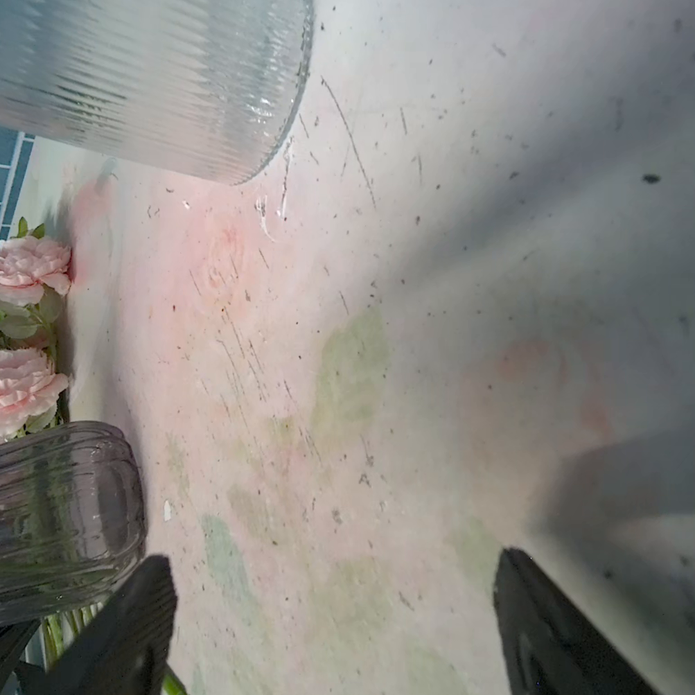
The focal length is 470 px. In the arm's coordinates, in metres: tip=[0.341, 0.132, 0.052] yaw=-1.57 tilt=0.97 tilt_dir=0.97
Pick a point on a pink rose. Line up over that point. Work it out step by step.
Pink rose: pixel (13, 389)
Spot straight below the gripper: (449, 513)
Gap right in the picture ≈ -0.389 m
Gap up in the picture ≈ -0.012 m, after correcting for the viewing angle (in raw pixels, the point is above the landing spot)
Picture right, in the arm's axes = (cos(yaw), sin(yaw)) = (cos(-1.57), sin(-1.57)) = (0.001, -1.000)
Picture up, in the arm's axes = (-sin(yaw), cos(yaw)) = (1.000, 0.001)
Move = gap right × picture right + gap up × picture up = -0.389 × (0.001, -1.000) + (-0.012) × (1.000, 0.001) = (-0.012, 0.389) m
Goal = tip + move = (0.341, 0.132) + (-0.012, 0.389) = (0.329, 0.521) m
Length of the move = √((-0.012)² + 0.389²) = 0.389 m
Lined up to begin with (within 0.02 m)? 0.389 ≥ 0.02, so no
